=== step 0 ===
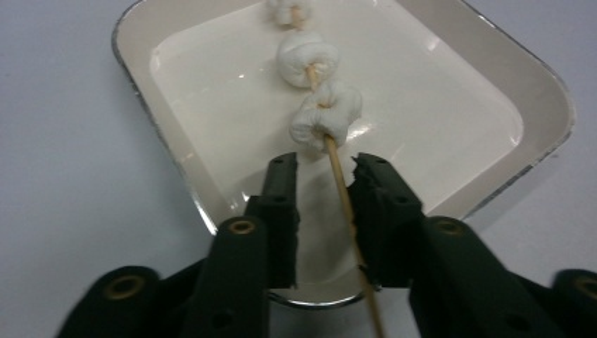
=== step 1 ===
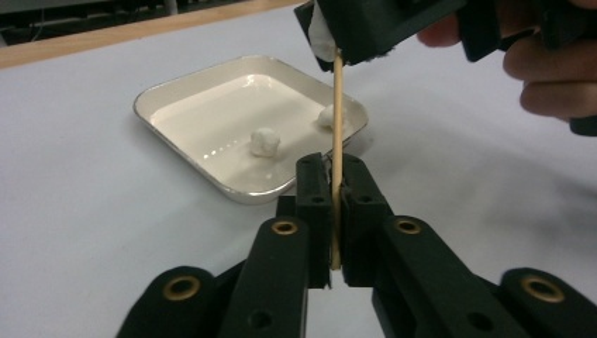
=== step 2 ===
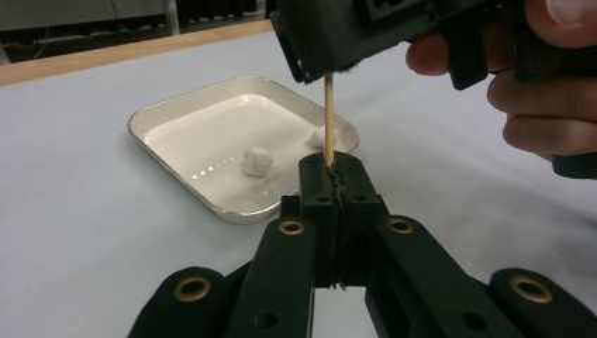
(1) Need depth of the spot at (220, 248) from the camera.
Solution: About 18.8 cm.
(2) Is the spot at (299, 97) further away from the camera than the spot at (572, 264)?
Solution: Yes.
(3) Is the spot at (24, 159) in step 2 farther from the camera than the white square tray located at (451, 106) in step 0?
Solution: Yes.
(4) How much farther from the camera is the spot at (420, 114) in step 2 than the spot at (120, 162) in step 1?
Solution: 12.8 cm.
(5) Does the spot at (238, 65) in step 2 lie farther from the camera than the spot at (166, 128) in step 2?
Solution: Yes.
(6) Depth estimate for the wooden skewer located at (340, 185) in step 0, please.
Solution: About 9.6 cm.
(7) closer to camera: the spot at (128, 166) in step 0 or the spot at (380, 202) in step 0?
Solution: The spot at (380, 202) in step 0.
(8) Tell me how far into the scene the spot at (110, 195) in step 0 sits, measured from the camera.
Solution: About 11.5 cm.
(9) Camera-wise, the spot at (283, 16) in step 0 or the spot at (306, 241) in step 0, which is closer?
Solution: The spot at (306, 241) in step 0.
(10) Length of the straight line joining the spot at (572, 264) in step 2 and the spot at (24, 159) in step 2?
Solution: About 40.0 cm.
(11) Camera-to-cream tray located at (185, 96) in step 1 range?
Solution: About 27.4 cm.
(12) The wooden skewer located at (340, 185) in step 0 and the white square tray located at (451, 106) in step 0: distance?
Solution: About 7.9 cm.
